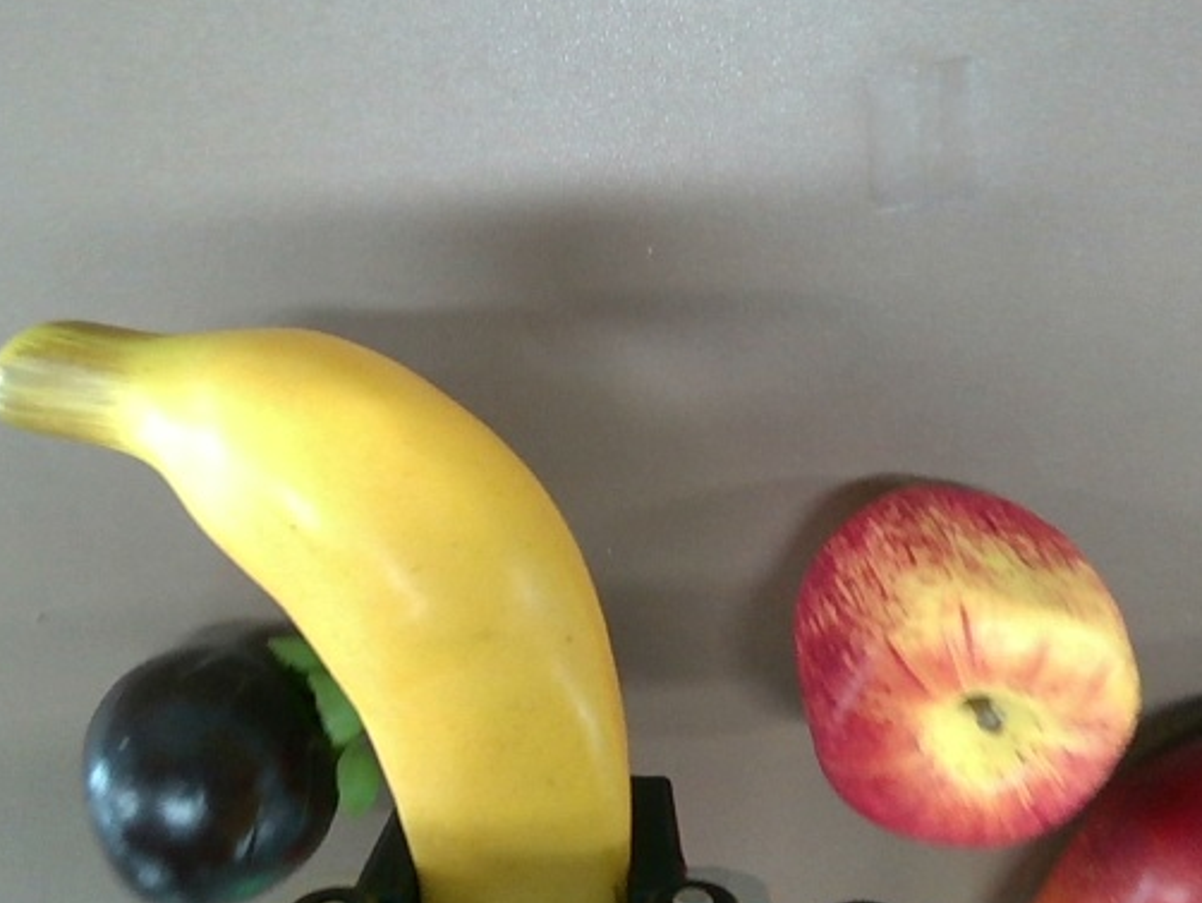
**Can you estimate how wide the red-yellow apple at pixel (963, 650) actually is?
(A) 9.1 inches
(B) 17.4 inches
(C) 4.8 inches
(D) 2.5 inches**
D

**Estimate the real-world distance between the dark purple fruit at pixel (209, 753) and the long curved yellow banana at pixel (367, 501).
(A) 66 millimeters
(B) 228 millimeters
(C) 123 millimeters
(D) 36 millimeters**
C

